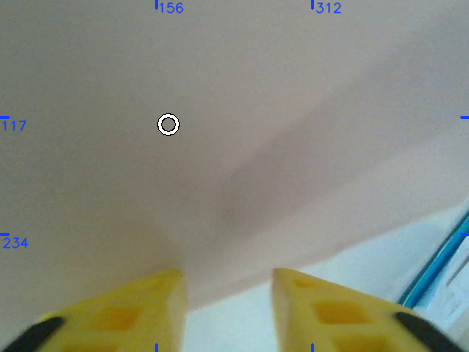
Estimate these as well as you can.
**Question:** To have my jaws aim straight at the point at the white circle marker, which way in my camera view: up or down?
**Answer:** It has to go up to point at the point at the white circle marker.

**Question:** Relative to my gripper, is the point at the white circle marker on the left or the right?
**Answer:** Left!

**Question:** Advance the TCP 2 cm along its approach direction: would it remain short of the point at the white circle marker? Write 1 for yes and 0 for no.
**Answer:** 0

